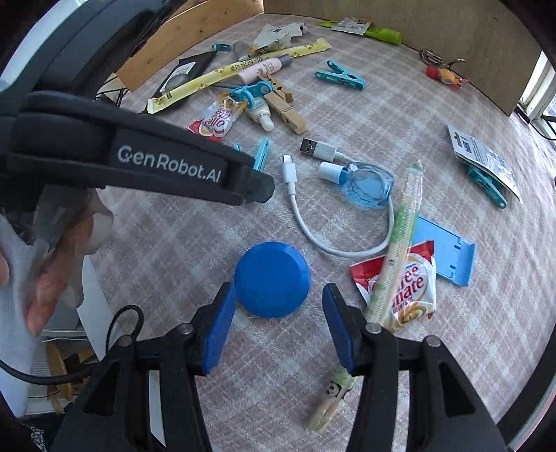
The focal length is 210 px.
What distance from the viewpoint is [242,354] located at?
133 mm

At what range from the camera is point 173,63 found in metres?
0.276

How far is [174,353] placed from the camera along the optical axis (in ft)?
0.197

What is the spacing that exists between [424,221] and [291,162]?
0.360 feet

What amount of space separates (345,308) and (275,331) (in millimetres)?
64

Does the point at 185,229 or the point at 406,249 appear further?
the point at 185,229

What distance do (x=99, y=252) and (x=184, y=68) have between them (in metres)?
0.284

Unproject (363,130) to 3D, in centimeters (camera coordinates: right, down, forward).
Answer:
(7.6, -9.0, 16.5)

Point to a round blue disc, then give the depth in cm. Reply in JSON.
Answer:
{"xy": [272, 280], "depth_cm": 13.2}

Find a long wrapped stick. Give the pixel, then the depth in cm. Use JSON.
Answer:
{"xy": [393, 257], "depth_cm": 12.1}

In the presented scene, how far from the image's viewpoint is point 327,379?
0.119 m

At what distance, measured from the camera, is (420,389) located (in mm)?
47

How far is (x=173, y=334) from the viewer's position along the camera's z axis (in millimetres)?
70

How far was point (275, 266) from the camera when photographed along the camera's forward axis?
13.4cm

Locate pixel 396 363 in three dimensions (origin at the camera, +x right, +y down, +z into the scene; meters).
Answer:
(0.040, 0.044, 0.054)

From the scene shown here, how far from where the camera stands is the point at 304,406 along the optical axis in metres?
0.115

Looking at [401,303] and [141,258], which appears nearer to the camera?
[401,303]

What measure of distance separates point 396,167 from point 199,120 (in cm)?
20.1

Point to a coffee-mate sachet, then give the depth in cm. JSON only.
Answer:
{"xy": [410, 292], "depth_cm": 11.7}

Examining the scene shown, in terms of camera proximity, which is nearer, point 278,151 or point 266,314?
point 266,314

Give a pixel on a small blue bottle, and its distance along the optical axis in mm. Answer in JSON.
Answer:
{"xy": [368, 184], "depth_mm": 138}

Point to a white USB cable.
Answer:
[290, 172]
